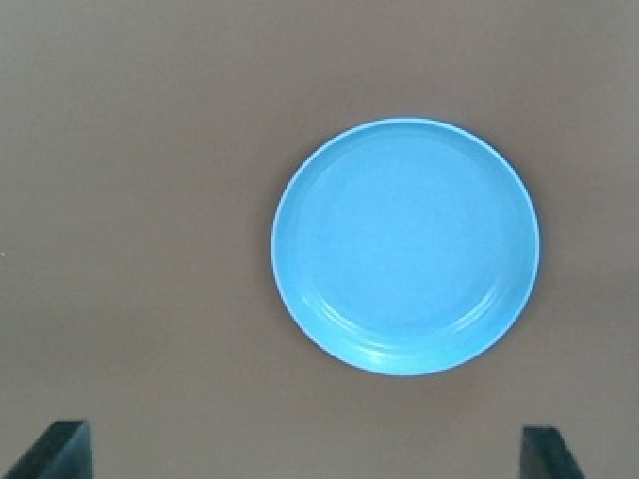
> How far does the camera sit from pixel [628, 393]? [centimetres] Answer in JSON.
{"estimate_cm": 58.5}
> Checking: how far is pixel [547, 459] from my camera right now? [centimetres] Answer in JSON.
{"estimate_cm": 13.3}
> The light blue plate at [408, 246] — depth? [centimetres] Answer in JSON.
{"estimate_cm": 56.0}
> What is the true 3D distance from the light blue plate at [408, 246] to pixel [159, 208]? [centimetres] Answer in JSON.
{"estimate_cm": 19.4}
